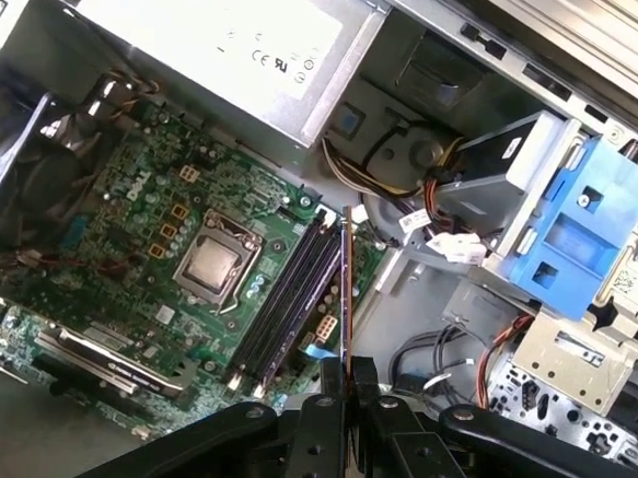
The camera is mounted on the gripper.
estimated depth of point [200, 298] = 35 centimeters
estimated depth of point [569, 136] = 21 centimeters
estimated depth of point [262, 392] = 34 centimeters
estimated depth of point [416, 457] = 9 centimeters
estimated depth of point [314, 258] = 35 centimeters
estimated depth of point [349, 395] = 14 centimeters
